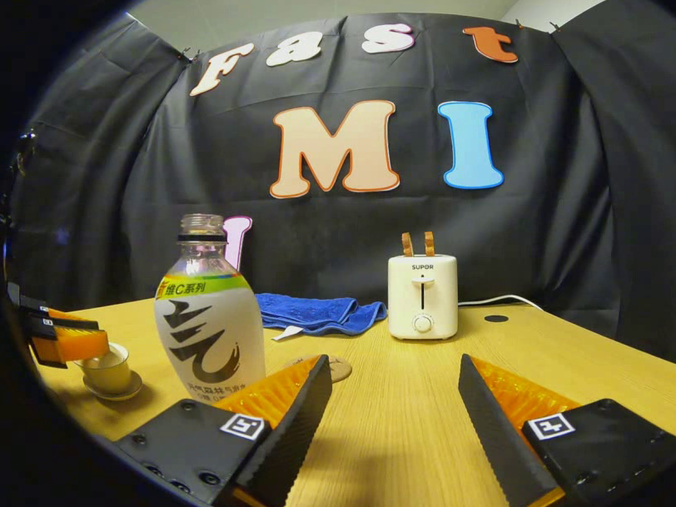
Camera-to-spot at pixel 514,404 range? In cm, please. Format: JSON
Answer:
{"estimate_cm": 8}
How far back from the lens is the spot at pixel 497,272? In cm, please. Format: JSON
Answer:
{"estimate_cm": 61}
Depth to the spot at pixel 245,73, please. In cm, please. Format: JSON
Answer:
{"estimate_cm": 78}
